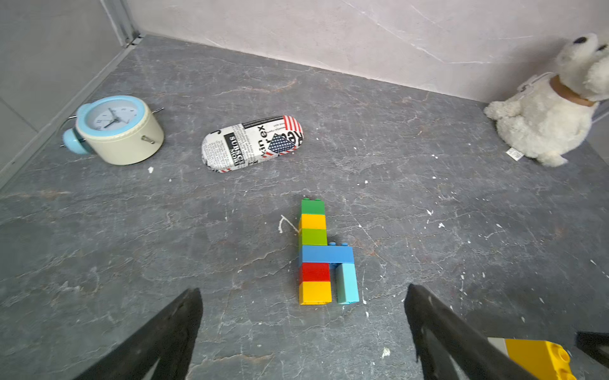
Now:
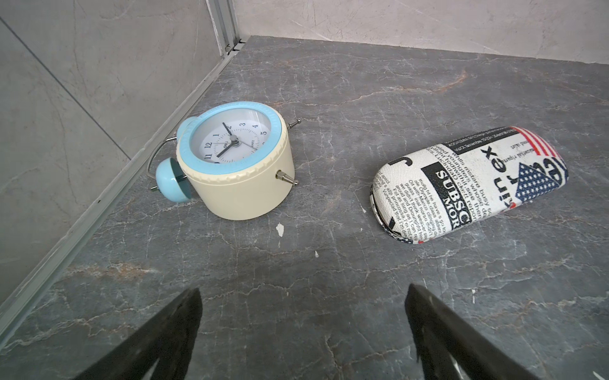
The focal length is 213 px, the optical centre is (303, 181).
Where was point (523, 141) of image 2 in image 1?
[282, 123]
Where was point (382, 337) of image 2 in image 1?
[195, 210]
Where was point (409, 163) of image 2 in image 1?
[219, 133]
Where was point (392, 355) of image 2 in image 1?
[198, 216]
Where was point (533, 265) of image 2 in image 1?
[278, 180]
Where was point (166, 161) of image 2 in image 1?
[70, 130]
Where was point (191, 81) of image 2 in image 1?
[91, 69]
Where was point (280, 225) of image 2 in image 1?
[151, 167]
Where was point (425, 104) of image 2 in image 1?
[261, 100]
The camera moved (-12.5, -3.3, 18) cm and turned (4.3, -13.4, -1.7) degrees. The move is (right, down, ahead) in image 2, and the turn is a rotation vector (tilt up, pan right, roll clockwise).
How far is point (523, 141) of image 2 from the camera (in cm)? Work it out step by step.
Match in image 1: (282, 123)
Lens distortion: small
Without the rotation = (282, 123) rotated by (-4.3, 13.4, 1.7) degrees = (333, 140)
Disparity in x = 333 - 523 = -190 px
Pixels from centre = 333 - 303 = 30 px
Depth = (focal length * move right - pixels from centre * move ahead) / disparity = (213 * (-12.5) - 30 * 18) / (-190) = (-2662.5 - 540) / (-190) = -3202.5 / (-190) = 16.9 cm
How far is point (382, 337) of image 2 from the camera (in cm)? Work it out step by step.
Match in image 1: (195, 210)
Lens distortion: small, but non-square pixels can throw off triangulation
Depth by eye ≈ 12.9 cm
